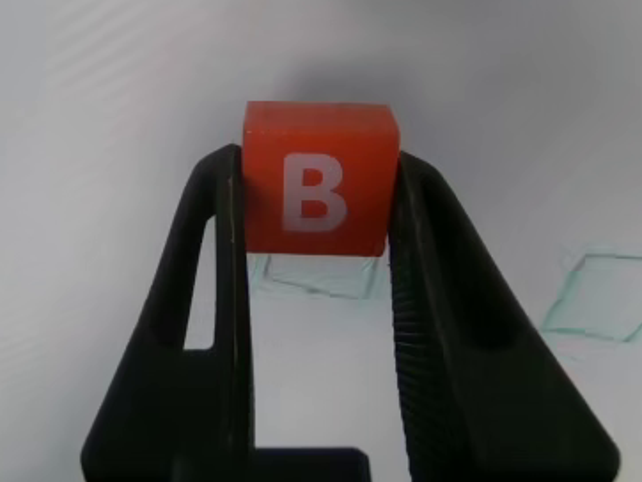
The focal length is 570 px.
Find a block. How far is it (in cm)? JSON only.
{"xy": [318, 146], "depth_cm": 10.9}
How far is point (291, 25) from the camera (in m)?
0.16
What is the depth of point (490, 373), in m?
0.07
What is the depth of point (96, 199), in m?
0.19
